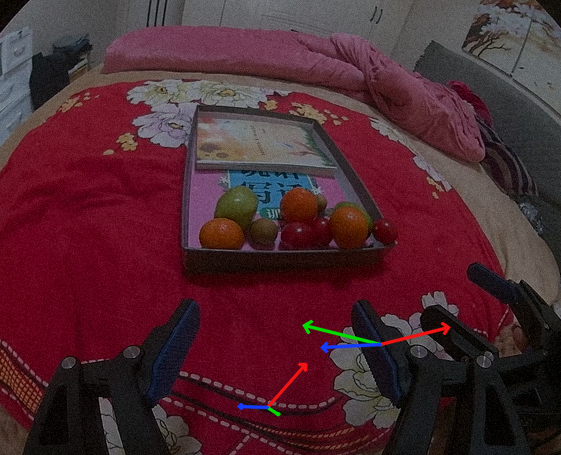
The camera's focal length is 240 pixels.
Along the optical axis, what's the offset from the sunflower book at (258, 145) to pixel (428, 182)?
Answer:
Something like 0.083 metres.
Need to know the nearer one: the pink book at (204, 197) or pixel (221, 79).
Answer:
The nearer one is the pink book at (204, 197).
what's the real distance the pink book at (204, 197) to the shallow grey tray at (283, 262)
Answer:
0.119 metres
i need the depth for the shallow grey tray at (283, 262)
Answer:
The camera is 0.221 metres from the shallow grey tray at (283, 262).
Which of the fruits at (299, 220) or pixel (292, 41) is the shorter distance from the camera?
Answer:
the fruits at (299, 220)
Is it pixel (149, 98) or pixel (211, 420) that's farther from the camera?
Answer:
Probably pixel (149, 98).
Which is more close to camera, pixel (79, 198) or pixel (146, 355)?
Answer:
The closer one is pixel (146, 355).
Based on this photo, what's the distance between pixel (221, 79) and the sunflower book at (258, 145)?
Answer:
I'd say 0.398 metres.
